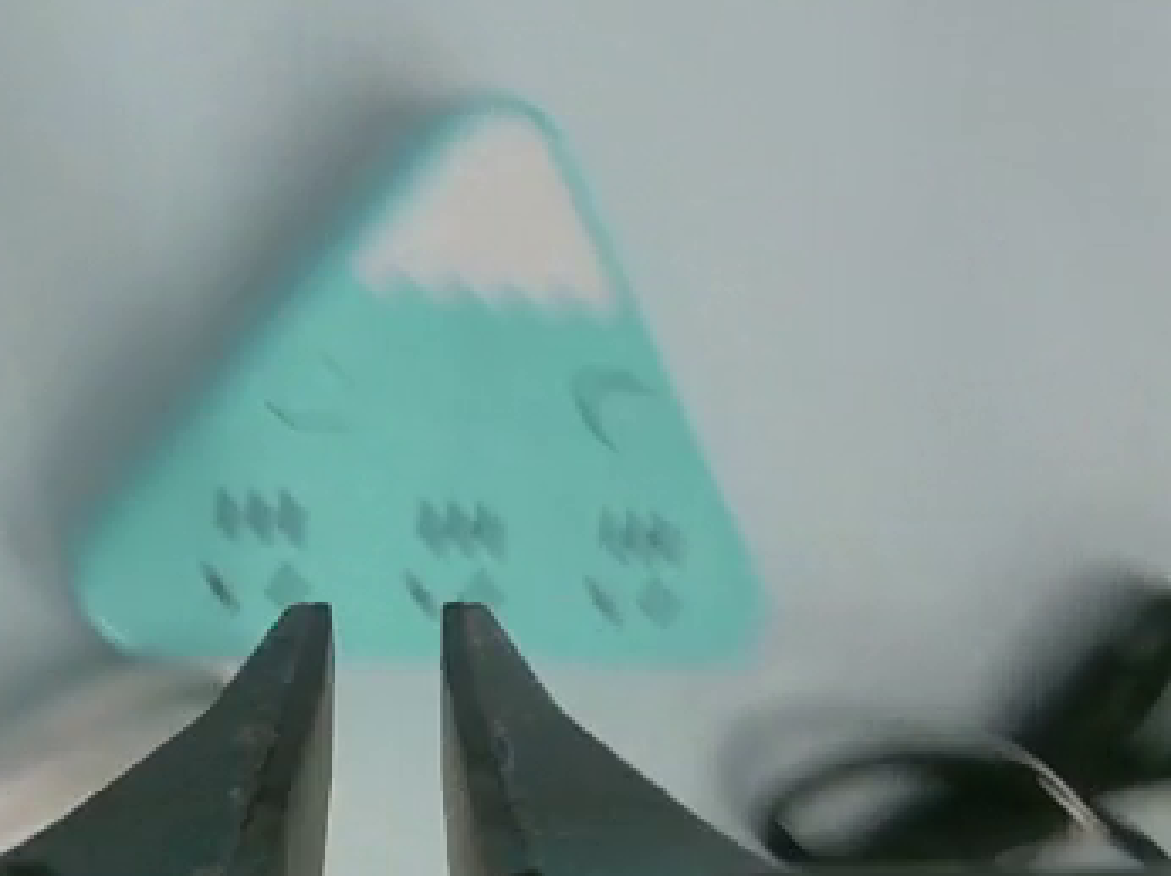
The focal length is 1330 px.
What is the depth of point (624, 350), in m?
0.286
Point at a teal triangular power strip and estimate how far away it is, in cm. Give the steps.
Location: (448, 424)
Opposite edges: (417, 654), (424, 140)
Apparent size = √((424 − 417)² + (654 − 140)²) = 514 px
Real size ≈ 10.6 cm
Depth = focal length × real size / apparent size = 1330 × 10.6 / 514 = 27.4 cm
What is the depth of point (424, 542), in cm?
27.6
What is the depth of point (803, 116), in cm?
35.1
